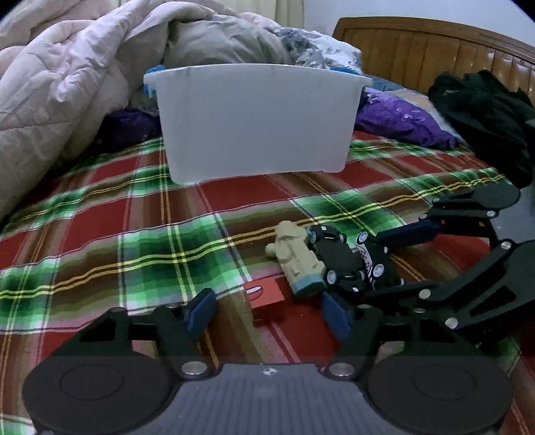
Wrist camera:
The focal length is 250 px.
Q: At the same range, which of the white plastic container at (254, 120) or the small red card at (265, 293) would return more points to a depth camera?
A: the white plastic container
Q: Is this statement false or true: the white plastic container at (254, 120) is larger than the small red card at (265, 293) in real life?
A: true
